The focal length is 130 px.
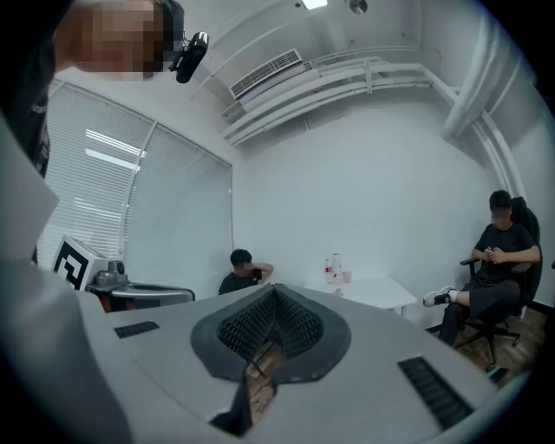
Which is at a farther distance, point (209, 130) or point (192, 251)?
point (209, 130)

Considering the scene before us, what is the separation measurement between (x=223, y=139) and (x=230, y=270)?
1.852m

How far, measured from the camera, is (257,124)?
5.131 feet

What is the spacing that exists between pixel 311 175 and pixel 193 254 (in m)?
1.555

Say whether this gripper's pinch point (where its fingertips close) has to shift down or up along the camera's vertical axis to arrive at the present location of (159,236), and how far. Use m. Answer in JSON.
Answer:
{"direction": "down", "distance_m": 0.088}

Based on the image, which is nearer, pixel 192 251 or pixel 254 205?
pixel 192 251

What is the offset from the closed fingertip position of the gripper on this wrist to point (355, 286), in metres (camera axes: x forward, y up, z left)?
(0.847, -0.523, -0.691)

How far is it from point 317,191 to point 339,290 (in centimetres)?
103.6

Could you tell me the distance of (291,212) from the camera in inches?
60.80

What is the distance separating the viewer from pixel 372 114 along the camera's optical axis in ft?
3.921

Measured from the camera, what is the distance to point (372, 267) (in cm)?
104.9

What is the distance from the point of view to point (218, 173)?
157.5 cm

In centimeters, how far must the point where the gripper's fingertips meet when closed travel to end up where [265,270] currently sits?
145.7

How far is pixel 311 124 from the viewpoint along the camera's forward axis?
63.24 inches

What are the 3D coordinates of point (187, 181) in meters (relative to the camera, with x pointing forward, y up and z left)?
(1.202, 0.405, 0.940)

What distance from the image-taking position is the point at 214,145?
1.562 meters

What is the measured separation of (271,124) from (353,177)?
50.57 inches

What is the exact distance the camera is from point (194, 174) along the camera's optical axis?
1279mm

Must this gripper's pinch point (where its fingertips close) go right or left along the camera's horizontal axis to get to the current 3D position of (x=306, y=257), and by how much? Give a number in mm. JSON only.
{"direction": "right", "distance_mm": 334}

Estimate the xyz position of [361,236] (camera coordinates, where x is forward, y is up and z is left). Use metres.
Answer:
(1.147, -0.162, -0.831)

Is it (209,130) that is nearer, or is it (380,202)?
(380,202)

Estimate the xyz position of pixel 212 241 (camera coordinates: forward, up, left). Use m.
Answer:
(1.340, -0.238, 0.708)

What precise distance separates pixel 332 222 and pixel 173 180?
167.0 cm

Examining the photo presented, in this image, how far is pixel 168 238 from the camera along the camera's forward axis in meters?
0.965

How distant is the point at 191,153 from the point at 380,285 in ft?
7.455
